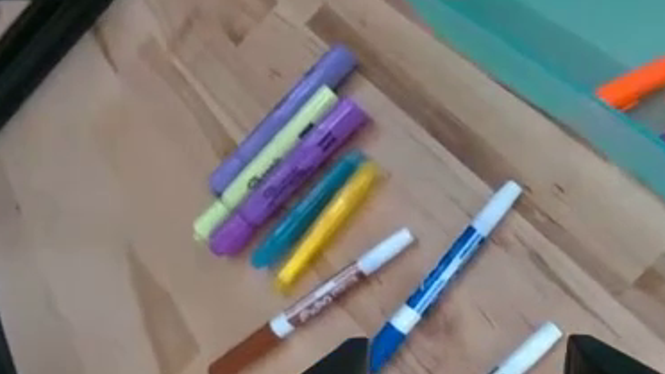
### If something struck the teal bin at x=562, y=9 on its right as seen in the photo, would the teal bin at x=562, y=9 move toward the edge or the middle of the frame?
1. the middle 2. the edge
1

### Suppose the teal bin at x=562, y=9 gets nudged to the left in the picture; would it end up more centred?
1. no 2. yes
2

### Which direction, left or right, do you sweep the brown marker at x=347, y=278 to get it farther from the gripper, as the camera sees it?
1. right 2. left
2

